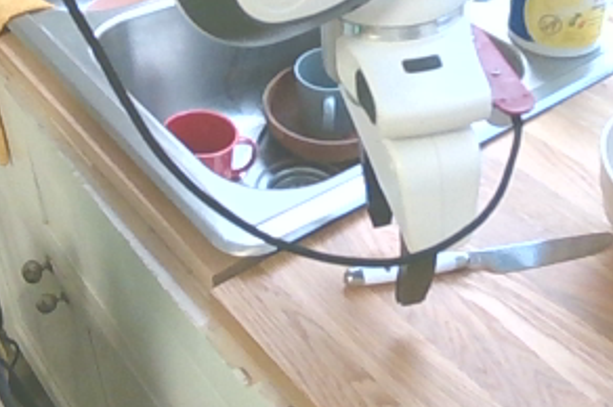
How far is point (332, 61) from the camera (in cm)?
49.8
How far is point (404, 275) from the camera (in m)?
0.545
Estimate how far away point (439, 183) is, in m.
0.451
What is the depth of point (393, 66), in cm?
45.3
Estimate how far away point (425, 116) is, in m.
0.436
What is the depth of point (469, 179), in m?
0.453
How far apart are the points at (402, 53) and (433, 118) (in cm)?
4.4
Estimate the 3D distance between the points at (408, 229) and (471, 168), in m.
0.049
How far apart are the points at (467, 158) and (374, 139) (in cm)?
9.1
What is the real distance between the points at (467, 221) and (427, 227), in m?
0.023
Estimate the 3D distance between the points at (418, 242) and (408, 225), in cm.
1.3
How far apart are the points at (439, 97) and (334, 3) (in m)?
0.078
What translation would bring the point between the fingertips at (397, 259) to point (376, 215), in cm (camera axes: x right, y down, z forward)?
-1.3, -2.9, 2.7
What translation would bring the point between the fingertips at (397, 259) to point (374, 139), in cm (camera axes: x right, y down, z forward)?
-2.5, -9.0, -8.1
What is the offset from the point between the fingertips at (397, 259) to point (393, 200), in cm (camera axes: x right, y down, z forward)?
-1.7, -5.4, -11.4
